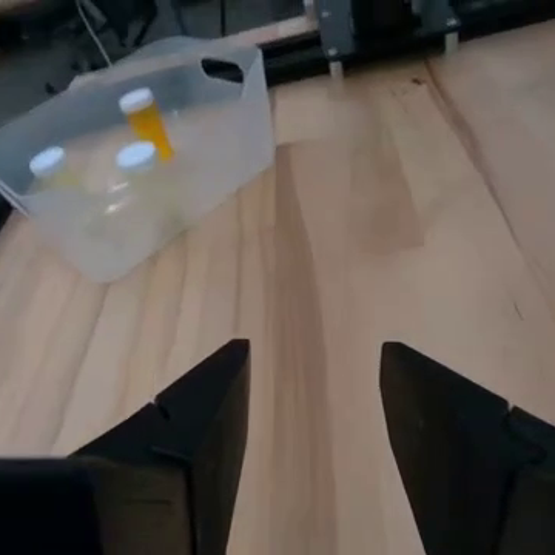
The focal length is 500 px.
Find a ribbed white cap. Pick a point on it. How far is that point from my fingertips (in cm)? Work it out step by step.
Where the fingertips would meet: at (325, 369), depth ≈ 11.0 cm
Ribbed white cap: at (48, 161), depth ≈ 34.2 cm
Forward = object depth - fingertip depth = 34.2 - 11.0 = 23.2 cm
Right of the fingertips ≈ -16.9 cm
Down from the fingertips ≈ -10.3 cm
Straight-line distance = √(forward² + right² + down²) = √(23.2² + (-16.9)² + (-10.3)²) = 30.5 cm
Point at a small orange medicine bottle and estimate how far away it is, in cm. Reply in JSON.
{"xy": [137, 105], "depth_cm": 37.7}
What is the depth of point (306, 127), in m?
0.423
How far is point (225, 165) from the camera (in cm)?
36.0
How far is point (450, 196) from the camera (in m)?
0.317
